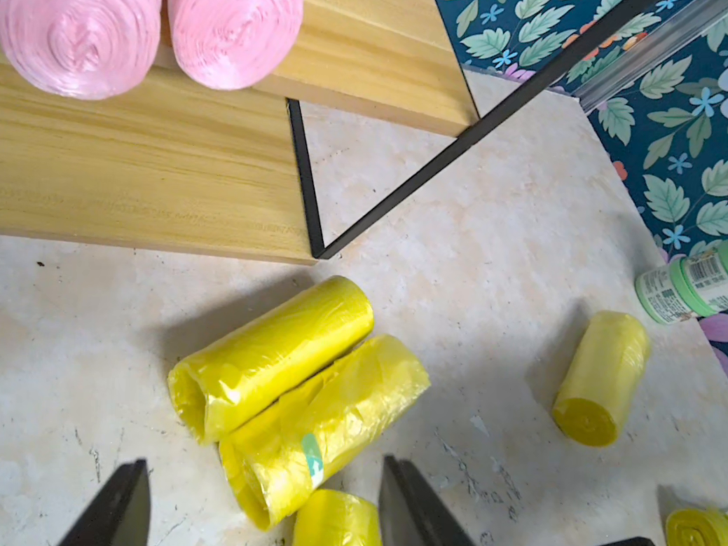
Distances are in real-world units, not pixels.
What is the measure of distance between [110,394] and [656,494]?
51.7 centimetres

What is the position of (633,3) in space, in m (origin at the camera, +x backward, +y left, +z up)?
(-0.204, -0.106, 0.103)

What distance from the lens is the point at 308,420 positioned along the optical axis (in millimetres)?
284

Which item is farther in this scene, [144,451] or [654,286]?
[654,286]

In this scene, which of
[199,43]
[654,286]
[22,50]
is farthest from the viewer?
[654,286]

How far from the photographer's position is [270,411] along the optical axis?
0.284m

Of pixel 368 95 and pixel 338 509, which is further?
pixel 338 509

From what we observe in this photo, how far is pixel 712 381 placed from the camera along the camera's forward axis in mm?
697

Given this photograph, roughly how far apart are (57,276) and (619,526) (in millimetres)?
506

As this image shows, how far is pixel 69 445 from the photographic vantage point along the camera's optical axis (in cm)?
24.5

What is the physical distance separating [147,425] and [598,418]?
0.380m

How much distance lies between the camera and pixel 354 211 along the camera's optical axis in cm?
44.7

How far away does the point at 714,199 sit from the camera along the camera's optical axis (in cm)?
79.1

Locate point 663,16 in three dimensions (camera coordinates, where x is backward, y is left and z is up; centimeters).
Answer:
(-77.1, -43.9, 36.6)

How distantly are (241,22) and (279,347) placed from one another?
19.3 centimetres

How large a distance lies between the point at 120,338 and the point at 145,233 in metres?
0.069

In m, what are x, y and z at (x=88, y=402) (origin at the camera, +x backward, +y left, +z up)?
(-0.257, 0.161, -0.071)

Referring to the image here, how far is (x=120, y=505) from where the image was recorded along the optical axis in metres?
0.080

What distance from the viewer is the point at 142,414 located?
0.898 feet

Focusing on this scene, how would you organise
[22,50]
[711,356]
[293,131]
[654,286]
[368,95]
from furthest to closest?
[711,356] > [654,286] > [293,131] > [368,95] > [22,50]

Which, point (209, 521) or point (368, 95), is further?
point (209, 521)

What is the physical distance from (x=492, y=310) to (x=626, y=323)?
0.138 m

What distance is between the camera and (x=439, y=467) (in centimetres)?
39.4
